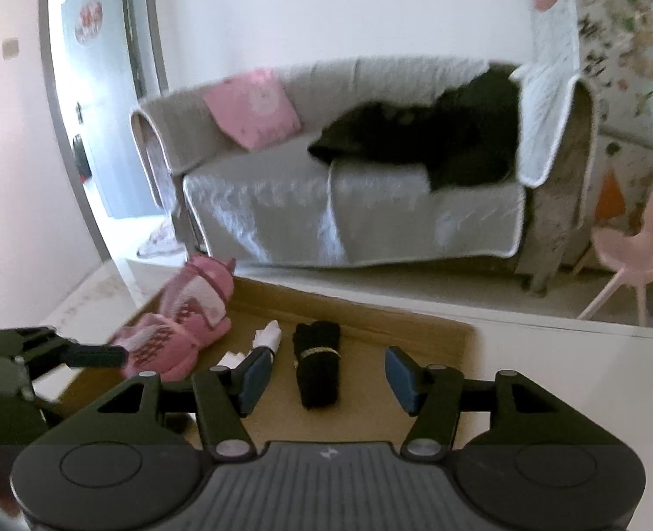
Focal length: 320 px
So how far away from us is the surface at 434,328 in this picture?
Options: 73 mm | 139 mm | 263 mm
Answer: 263 mm
Along the viewing direction, how far away is the surface at 175,68?
Options: 1522 mm | 454 mm | 832 mm
Answer: 1522 mm
Tell me which of the surface at 454,28 and the black roll at 317,365 sits nearer to the lens.
Options: the surface at 454,28 | the black roll at 317,365
Answer: the black roll at 317,365
How much further from the lens than the surface at 302,136 is the surface at 150,200?
Options: 341 mm | 625 mm
Answer: 625 mm
